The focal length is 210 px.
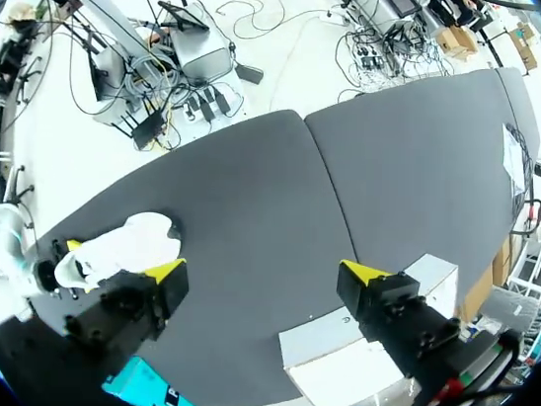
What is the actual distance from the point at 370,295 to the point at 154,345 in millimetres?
517

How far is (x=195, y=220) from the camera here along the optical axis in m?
0.34

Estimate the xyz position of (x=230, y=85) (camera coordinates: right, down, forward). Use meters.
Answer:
(-0.198, -0.594, 0.922)

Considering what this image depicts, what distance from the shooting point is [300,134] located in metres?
0.33

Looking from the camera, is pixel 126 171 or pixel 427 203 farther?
pixel 126 171

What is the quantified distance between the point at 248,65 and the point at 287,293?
1.20m

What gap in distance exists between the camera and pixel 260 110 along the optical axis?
1.06 m

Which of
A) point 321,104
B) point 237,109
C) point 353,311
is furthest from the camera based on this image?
point 321,104

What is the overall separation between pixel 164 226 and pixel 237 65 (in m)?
1.10

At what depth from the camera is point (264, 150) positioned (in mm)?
332

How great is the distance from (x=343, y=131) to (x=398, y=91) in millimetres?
185

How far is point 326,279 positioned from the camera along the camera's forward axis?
358 mm

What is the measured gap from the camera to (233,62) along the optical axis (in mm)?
900

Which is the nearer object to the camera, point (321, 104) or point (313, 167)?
point (313, 167)

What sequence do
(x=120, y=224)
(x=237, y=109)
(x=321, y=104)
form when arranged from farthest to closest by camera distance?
(x=321, y=104) > (x=237, y=109) > (x=120, y=224)

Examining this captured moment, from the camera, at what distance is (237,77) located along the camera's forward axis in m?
0.93

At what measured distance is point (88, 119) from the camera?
989mm

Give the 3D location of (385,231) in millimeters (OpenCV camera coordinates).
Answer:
(223, 58, 358)

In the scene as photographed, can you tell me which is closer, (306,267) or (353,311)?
(353,311)

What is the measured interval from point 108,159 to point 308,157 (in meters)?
1.31

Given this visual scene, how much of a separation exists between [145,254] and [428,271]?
1.708 feet

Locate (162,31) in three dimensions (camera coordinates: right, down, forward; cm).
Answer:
(-54.4, -87.4, 67.9)

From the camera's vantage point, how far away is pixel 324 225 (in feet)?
1.14
